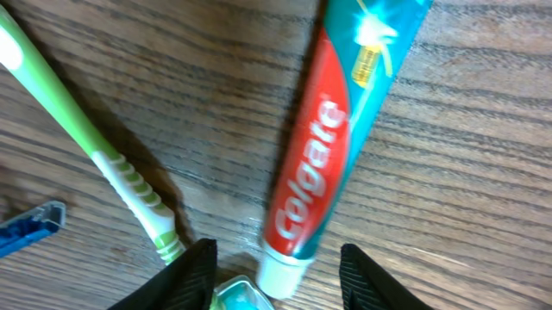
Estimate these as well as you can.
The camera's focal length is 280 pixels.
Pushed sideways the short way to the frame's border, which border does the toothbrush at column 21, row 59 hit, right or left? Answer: left
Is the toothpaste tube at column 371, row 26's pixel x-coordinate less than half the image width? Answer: no
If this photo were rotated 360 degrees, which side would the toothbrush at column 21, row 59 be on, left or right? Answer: left
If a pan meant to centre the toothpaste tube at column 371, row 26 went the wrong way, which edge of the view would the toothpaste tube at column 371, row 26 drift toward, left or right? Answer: right
